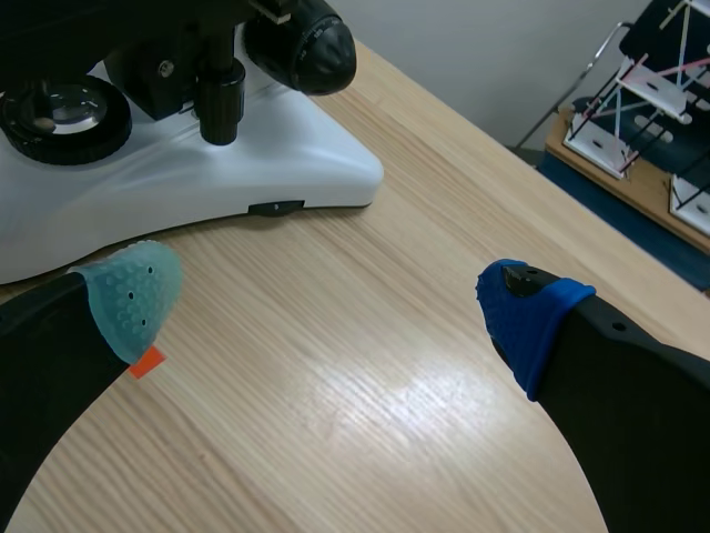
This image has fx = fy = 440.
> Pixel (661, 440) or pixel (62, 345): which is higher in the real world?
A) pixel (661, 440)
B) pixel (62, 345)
A
